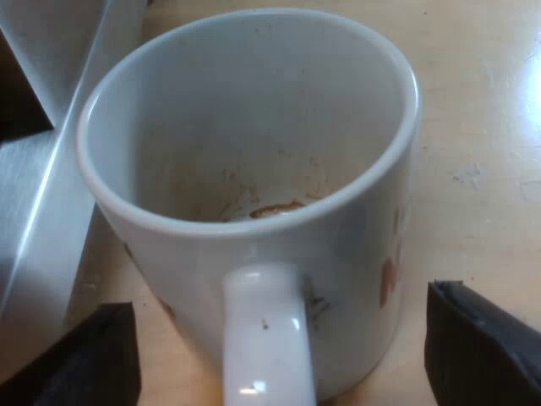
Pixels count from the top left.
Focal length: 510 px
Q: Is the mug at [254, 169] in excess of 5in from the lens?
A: Yep.
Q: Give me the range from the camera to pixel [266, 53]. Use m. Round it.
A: 0.15
